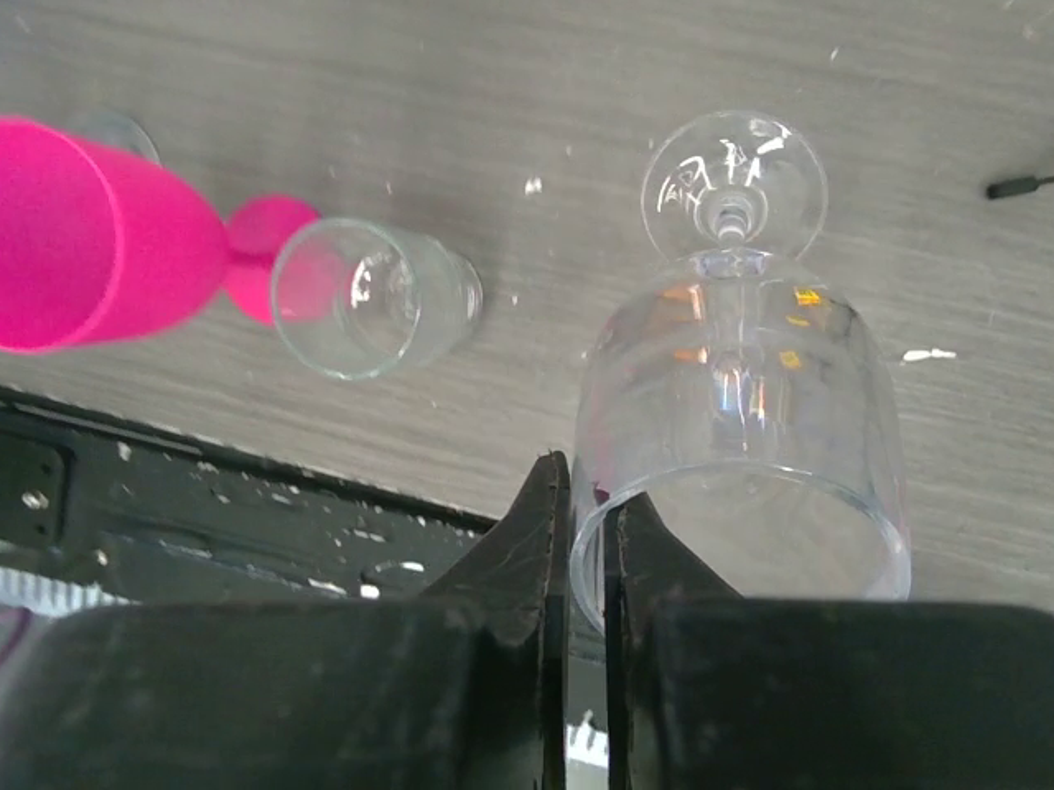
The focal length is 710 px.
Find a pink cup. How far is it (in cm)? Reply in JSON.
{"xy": [69, 242], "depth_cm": 29.9}
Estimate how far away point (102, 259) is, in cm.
31.1
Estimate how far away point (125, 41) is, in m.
0.406
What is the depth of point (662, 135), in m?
0.382
